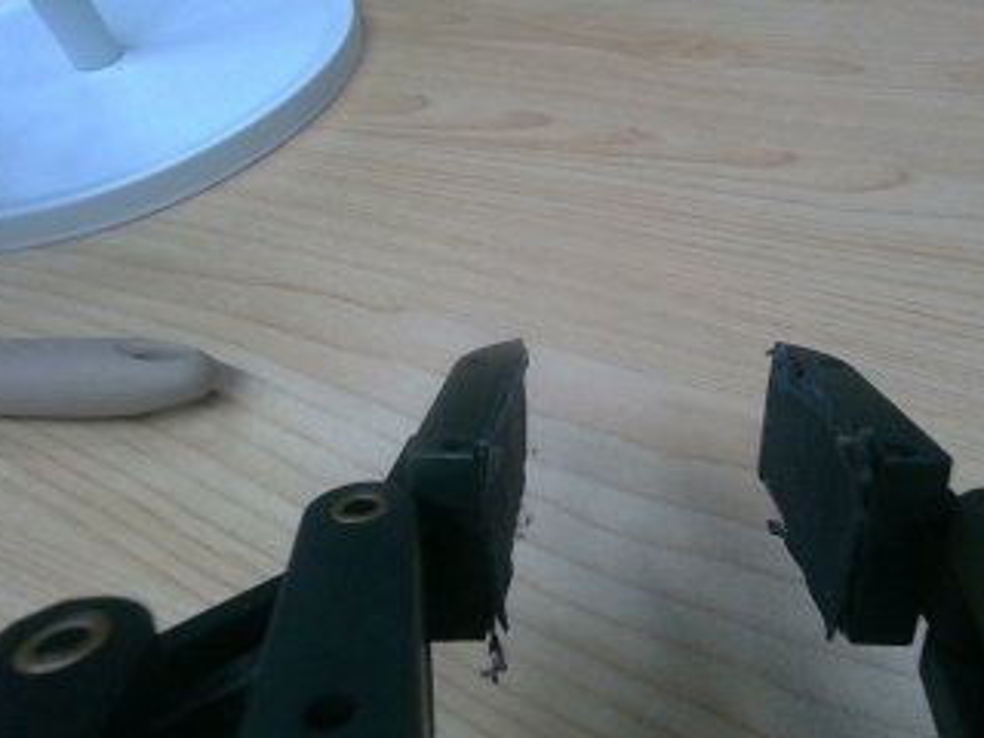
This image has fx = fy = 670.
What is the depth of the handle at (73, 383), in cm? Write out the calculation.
Real size ≈ 1.8 cm
Edges: (73, 339), (73, 416)
Size in pixels = 416 - 339 = 77 px
Distance = focal length · real size / size in pixels = 670 · 1.8 / 77 = 15.7 cm
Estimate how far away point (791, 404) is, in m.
0.091
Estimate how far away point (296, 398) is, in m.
0.165
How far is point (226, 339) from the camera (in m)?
0.180
